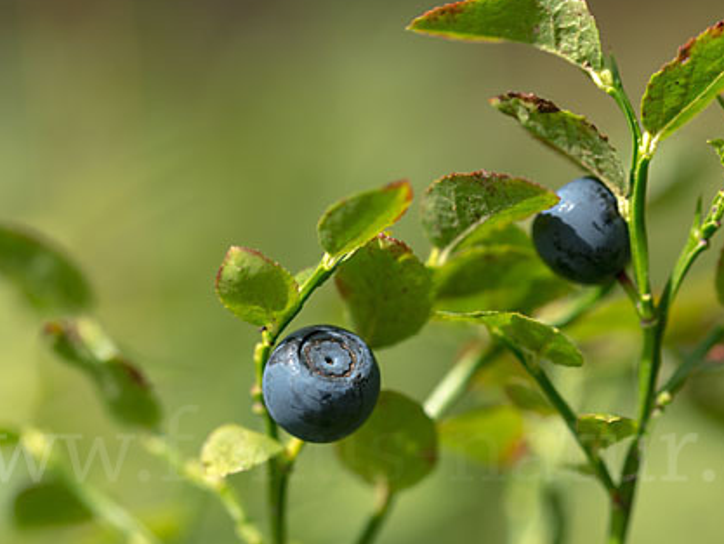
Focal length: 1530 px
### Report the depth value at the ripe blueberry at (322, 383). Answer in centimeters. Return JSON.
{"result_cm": 10.2}

